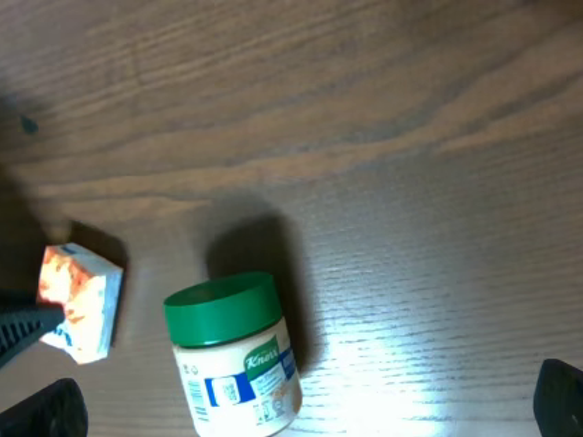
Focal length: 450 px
Q1. Side offset from my fingertips to the jar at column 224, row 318? Answer in cm. Number only. Use signs: + is right.
A1. -3.9

Q2. Range to the jar? Answer in cm. Number only.
A2. 23.1

